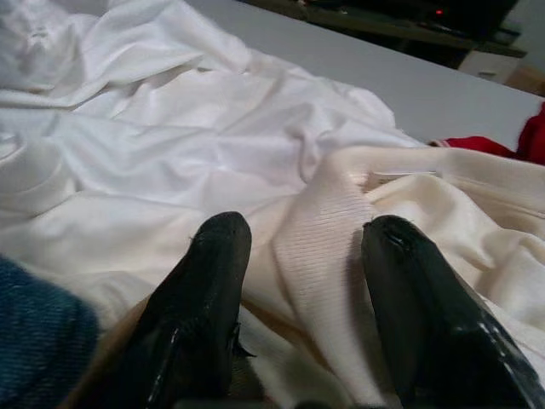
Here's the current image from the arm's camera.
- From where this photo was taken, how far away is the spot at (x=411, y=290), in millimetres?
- Estimated at 70 mm.
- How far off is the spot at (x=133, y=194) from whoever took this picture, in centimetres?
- 15.3 cm from the camera.
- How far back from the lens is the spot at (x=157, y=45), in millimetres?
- Close to 262 mm.
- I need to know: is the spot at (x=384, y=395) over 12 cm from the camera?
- nope
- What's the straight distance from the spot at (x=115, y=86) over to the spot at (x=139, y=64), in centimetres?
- They're about 2.9 cm apart.
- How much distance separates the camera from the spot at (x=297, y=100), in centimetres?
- Depth: 23.6 cm.
